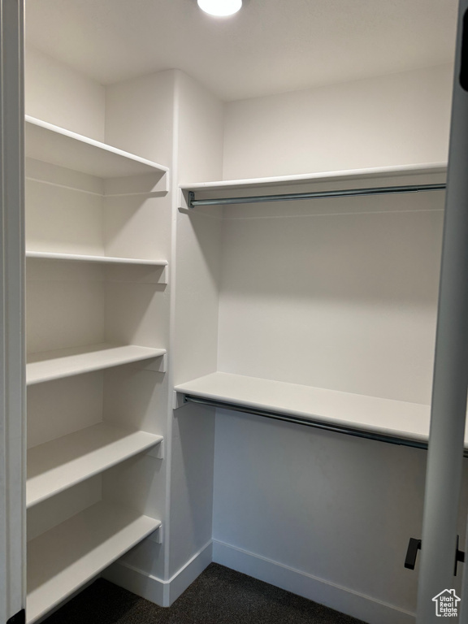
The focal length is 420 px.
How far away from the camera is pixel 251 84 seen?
199 cm

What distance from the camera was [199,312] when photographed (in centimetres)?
215

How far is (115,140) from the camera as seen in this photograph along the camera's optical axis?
2064 millimetres

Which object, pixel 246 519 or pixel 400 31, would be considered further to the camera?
pixel 246 519

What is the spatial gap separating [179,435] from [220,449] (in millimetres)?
385

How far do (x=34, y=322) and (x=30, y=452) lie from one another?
0.56 meters

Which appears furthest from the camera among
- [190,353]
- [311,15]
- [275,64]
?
[190,353]

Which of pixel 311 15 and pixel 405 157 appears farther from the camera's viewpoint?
pixel 405 157

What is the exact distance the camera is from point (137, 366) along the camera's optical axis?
2070mm

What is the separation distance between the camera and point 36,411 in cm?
184

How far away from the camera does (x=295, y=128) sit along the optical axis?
2057mm

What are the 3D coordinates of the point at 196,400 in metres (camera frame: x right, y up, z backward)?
(-0.18, -0.43, -2.01)

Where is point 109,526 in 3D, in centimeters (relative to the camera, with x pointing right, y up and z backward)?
(-60, -103, -198)

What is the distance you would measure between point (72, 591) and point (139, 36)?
215 centimetres

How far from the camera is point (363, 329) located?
1.96 m

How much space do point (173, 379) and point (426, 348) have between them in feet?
3.80

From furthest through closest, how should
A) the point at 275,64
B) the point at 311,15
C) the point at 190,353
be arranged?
the point at 190,353, the point at 275,64, the point at 311,15

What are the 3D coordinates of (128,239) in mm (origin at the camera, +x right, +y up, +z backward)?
(-521, 360, -2055)

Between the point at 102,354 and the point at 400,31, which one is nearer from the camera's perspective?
the point at 400,31

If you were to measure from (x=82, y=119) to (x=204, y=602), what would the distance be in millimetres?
2410

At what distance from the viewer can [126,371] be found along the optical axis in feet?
6.94

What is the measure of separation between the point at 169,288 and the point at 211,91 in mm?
1032

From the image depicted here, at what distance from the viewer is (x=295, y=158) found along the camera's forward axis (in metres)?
2.07
